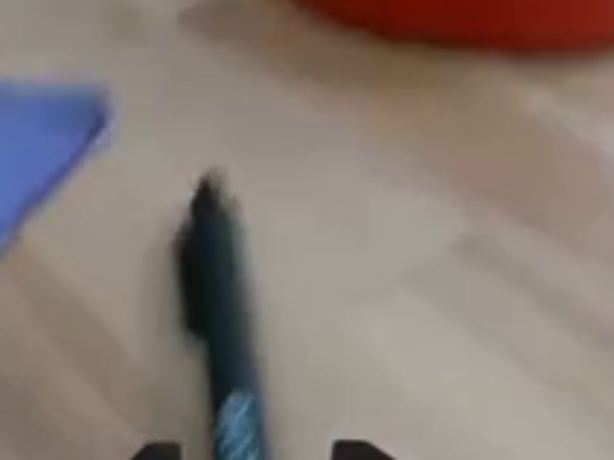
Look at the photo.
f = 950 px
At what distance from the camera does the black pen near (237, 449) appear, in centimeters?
15.2 centimeters

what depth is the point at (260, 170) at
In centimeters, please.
21.8 centimeters

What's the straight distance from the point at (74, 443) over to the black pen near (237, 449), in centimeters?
3.2 centimeters

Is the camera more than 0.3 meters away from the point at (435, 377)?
nope

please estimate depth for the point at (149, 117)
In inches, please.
9.3 inches

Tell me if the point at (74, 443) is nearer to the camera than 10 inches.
yep

